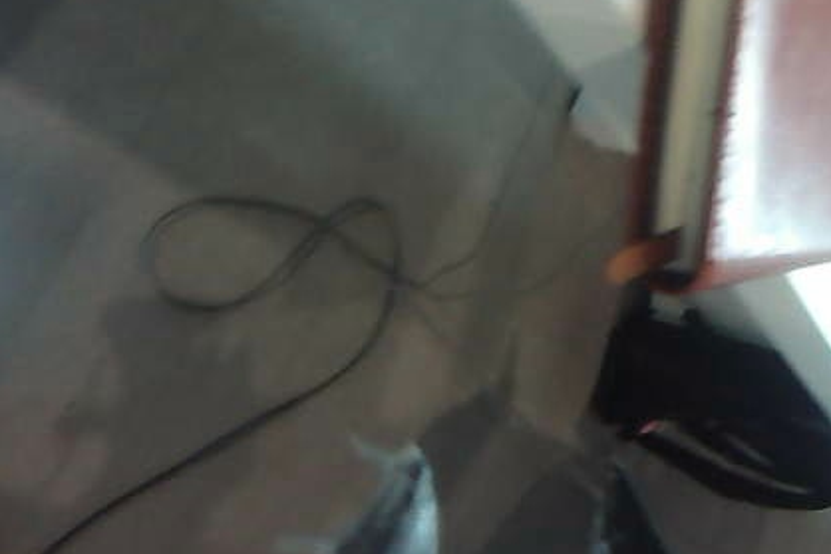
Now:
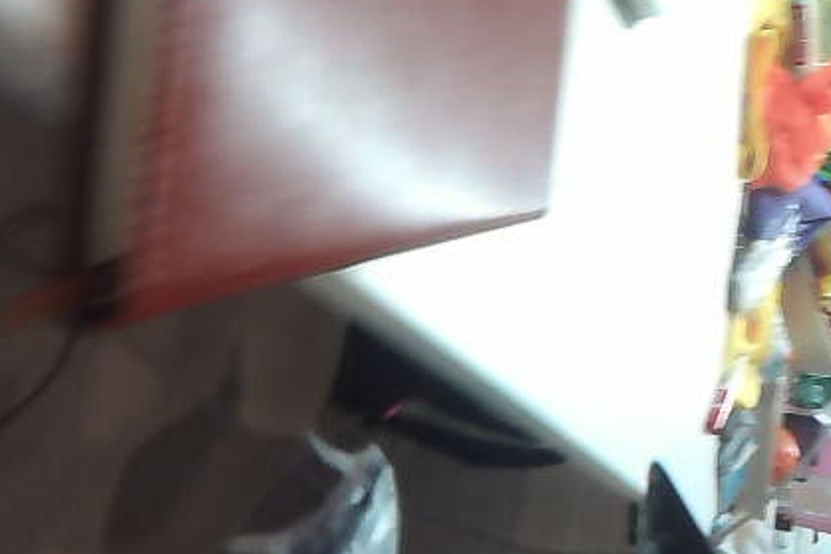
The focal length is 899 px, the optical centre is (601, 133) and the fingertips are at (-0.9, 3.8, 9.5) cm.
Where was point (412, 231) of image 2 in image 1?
out of view
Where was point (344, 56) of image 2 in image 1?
out of view
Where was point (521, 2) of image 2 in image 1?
out of view
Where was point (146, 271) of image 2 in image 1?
[710, 244]
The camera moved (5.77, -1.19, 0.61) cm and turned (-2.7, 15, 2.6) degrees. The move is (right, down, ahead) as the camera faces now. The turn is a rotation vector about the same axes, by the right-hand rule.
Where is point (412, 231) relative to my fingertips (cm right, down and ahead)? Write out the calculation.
Match in image 1: out of view, so can't triangulate
Depth by eye ≈ 25.3 cm
Right of the camera = (x − centre x) × depth / focal length = (412 − 601) × 25.3 / 899 = -5.3 cm
Down from the camera = (y − centre y) × depth / focal length = (231 − 133) × 25.3 / 899 = 2.8 cm
Offset = (right, down, depth) − fingertips = (-5.3, 2.8, 25.3) − (-0.9, 3.8, 9.5) = (-4.4, -1.0, 15.8) cm
Is that point where the fingertips would close? no
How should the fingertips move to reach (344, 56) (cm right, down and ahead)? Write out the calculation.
Match in image 1: out of view, so can't triangulate
Depth by eye ≈ 21.1 cm
Right of the camera = (x − centre x) × depth / focal length = (344 − 601) × 21.1 / 899 = -6.0 cm
Down from the camera = (y − centre y) × depth / focal length = (56 − 133) × 21.1 / 899 = -1.8 cm
Offset = (right, down, depth) − fingertips = (-6.0, -1.8, 21.1) − (-0.9, 3.8, 9.5) = (-5.1, -5.6, 11.6) cm
Is that point where the fingertips would close? no
